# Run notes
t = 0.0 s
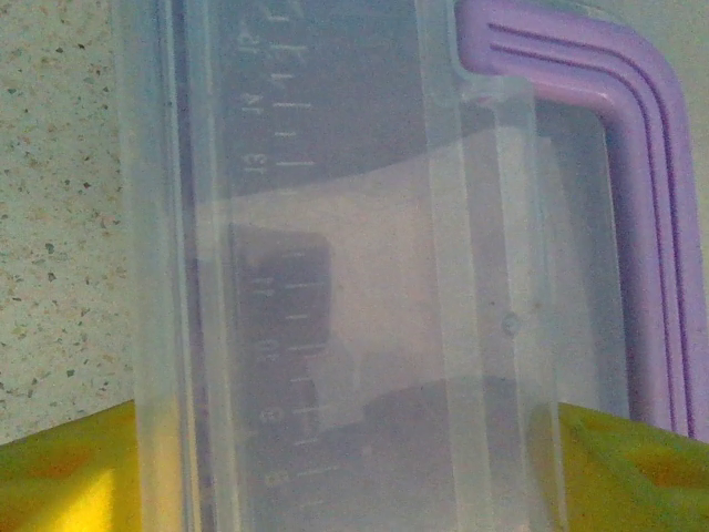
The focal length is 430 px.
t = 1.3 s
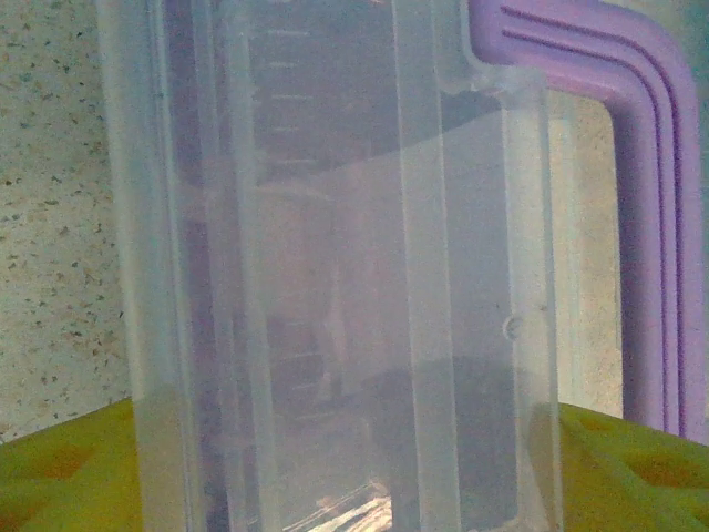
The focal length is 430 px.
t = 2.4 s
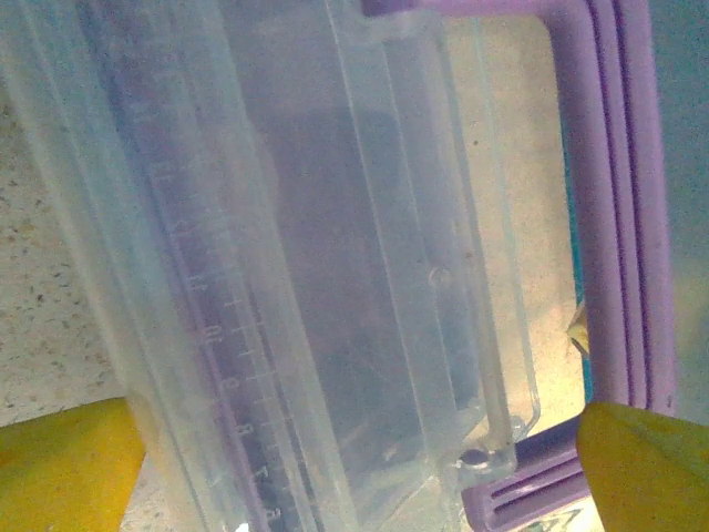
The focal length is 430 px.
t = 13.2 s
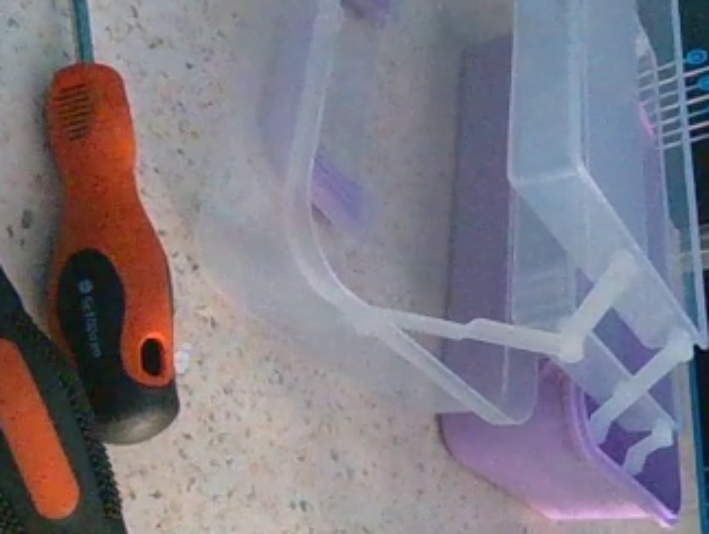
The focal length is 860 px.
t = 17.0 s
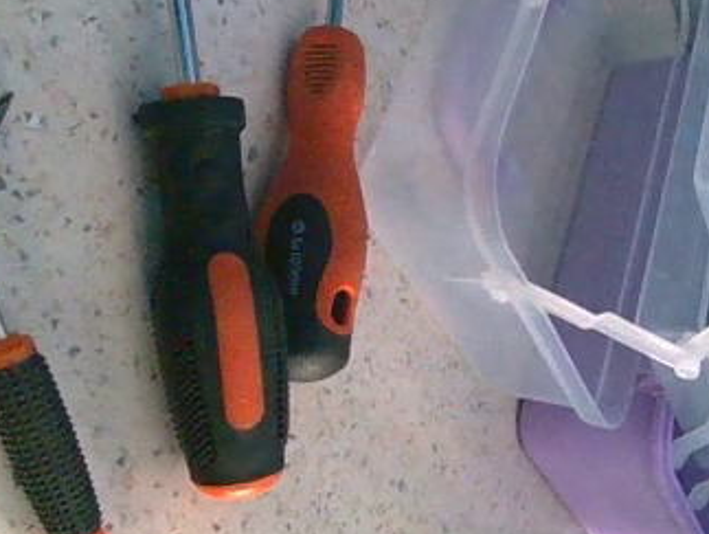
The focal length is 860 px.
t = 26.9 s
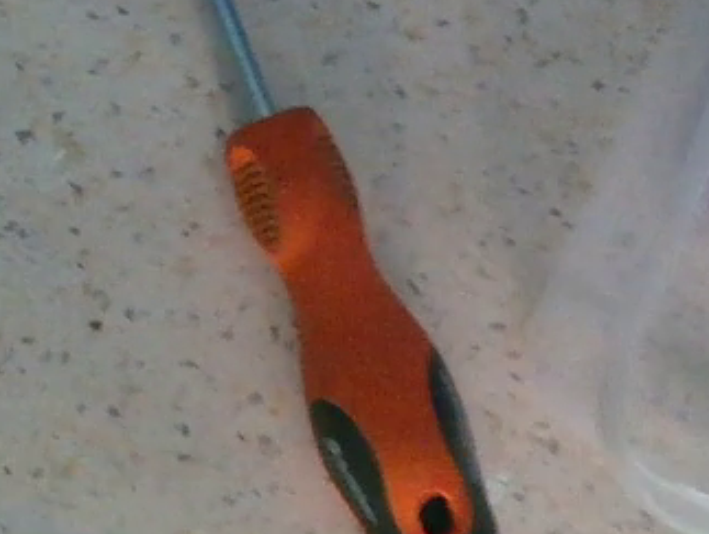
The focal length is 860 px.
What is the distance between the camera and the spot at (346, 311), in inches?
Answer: Approximately 6.6 inches.
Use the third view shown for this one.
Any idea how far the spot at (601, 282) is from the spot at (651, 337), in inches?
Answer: 1.4 inches or so.
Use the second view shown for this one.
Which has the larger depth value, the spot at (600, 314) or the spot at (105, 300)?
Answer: The more distant is the spot at (600, 314).
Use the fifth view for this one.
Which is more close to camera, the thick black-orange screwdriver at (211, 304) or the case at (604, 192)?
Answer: That would be the thick black-orange screwdriver.
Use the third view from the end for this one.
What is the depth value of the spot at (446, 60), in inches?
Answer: It's 18.8 inches away.
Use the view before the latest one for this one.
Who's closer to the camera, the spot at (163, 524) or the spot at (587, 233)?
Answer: The spot at (163, 524) is closest.
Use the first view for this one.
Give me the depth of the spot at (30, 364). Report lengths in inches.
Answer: About 6.7 inches.
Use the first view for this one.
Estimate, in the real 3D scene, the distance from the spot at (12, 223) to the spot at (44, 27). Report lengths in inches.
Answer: About 3.3 inches.
